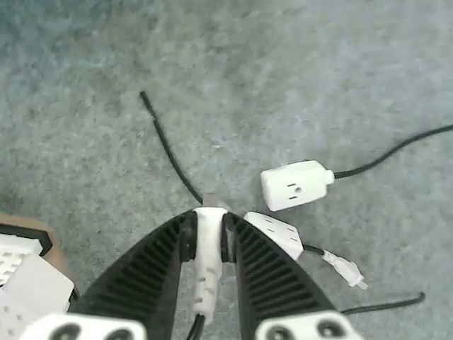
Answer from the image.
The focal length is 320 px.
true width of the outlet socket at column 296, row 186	0.035 meters
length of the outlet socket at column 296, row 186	0.063 meters
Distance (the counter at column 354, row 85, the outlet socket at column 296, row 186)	0.094 meters
